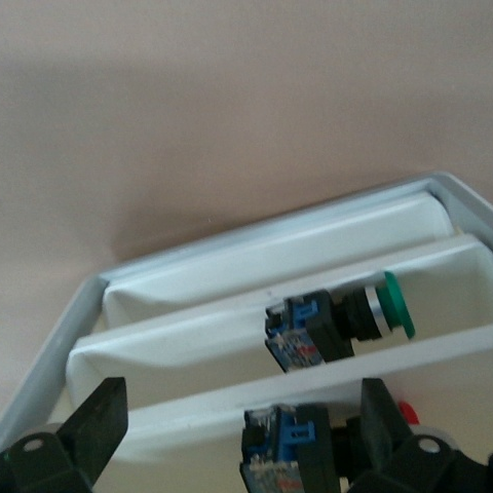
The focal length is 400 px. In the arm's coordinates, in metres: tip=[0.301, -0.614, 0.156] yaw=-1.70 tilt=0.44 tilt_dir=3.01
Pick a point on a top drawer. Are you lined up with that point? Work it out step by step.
Top drawer: at (276, 256)
Spot straight below the gripper: (250, 289)
Gap right in the image ~ 0.016 m
Gap up in the image ~ -0.015 m (as if seen from straight overhead; perspective puts the point's pixel above the landing spot)
Image right, in the arm's axes = (cos(yaw), sin(yaw)) = (cos(-1.70), sin(-1.70)) = (-0.129, -0.992)
Image up, in the arm's axes = (-sin(yaw), cos(yaw)) = (0.992, -0.129)
Move = gap right * image right + gap up * image up = 0.016 * (-0.129, -0.992) + (-0.015) * (0.992, -0.129) = (-0.017, -0.014) m
Target = tip + move = (0.301, -0.614) + (-0.017, -0.014) = (0.284, -0.628) m
Length of the move = sqrt((-0.017)**2 + (-0.014)**2) = 0.022 m
Lined up (within 0.02 m)? 0.022 >= 0.02, so no
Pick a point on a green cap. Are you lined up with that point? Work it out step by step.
Green cap: at (390, 306)
Spot straight below the gripper: (250, 289)
Gap right in the image ~ 0.073 m
Gap up in the image ~ 0.006 m (as if seen from straight overhead; perspective puts the point's pixel below the landing spot)
Image right, in the arm's axes = (cos(yaw), sin(yaw)) = (cos(-1.70), sin(-1.70)) = (-0.129, -0.992)
Image up, in the arm's axes = (-sin(yaw), cos(yaw)) = (0.992, -0.129)
Move = gap right * image right + gap up * image up = 0.073 * (-0.129, -0.992) + 0.006 * (0.992, -0.129) = (-0.003, -0.073) m
Target = tip + move = (0.301, -0.614) + (-0.003, -0.073) = (0.298, -0.687) m
Length of the move = sqrt((-0.003)**2 + (-0.073)**2) = 0.073 m
Lined up (within 0.02 m)? 0.073 >= 0.02, so no
